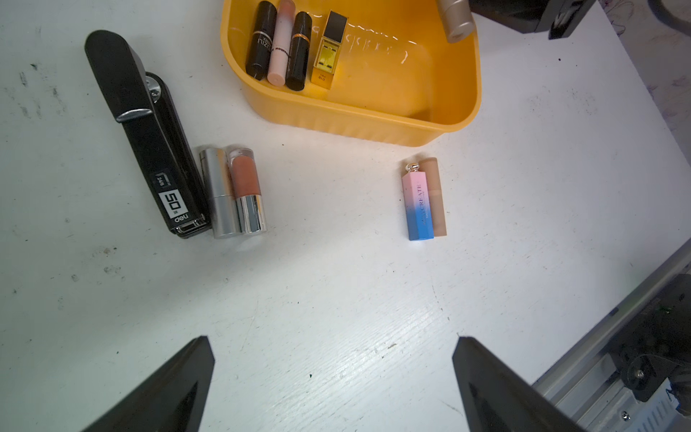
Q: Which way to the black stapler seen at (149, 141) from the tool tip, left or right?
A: left
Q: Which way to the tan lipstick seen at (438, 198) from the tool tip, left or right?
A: right
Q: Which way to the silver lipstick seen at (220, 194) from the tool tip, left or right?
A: left
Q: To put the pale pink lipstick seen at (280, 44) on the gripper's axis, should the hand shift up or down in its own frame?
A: up
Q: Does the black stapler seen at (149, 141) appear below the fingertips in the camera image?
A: no
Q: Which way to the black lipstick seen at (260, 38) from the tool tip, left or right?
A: left
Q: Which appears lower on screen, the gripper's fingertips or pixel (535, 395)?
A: pixel (535, 395)
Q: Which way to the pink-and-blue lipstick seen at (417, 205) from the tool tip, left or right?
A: right
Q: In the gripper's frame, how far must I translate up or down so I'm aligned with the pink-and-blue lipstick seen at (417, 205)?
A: 0.022 m down
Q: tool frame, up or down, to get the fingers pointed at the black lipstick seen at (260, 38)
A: up
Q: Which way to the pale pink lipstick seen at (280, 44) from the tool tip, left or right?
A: left
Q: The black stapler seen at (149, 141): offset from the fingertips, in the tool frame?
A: 0.144 m left, 0.051 m up, 0.123 m forward
